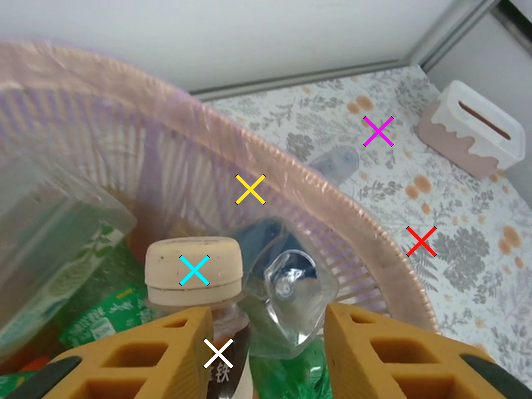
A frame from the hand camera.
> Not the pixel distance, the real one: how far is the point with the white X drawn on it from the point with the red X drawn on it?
About 547 mm
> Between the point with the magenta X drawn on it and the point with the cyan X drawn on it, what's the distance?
About 631 mm
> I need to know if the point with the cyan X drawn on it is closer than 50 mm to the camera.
No
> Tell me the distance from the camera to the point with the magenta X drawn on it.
About 654 mm
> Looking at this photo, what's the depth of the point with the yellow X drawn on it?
About 164 mm
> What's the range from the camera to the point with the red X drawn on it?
About 563 mm
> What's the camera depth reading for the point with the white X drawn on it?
About 99 mm
